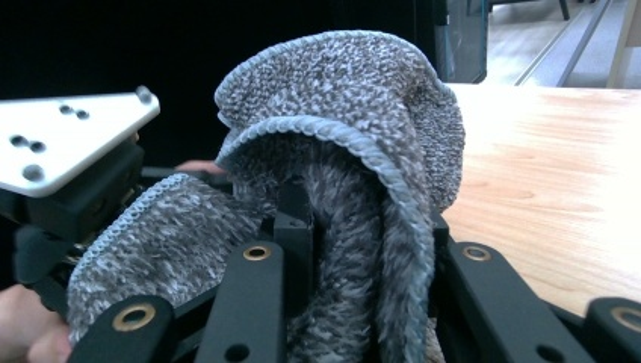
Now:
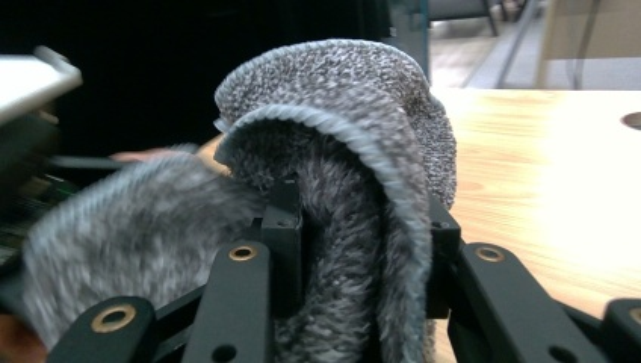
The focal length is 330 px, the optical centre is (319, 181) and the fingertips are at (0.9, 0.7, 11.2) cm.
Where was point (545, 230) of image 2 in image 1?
[603, 248]
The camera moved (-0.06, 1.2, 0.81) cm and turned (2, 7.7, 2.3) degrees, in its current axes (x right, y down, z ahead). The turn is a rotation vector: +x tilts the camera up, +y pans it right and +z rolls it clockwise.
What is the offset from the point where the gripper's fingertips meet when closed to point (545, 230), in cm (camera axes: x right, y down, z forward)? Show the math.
Match in image 1: (603, 248)
Lens distortion: small
Corrected for the turn = (603, 248) rotated by (-2, -7.7, -2.3) degrees = (537, 243)
Parallax in y = 243 − 230 = 13 px
Pixels from centre = 243 − 181 = 62 px
Depth = (focal length × move down − pixels from centre × move ahead) ÷ parallax = (330 × 1.2 − 62 × 0.81) ÷ 13 = (396 − 50.22) ÷ 13 = 345.78 ÷ 13 = 26.6 cm
Right of the camera ≈ 18.4 cm
Down from the camera ≈ 4.0 cm
From the fingertips = (right, down, depth) − fingertips = (18.4, 4.0, 26.6) − (0.9, 0.7, 11.2) = (17.5, 3.3, 15.4) cm
Would the fingertips close on that exact spot? no
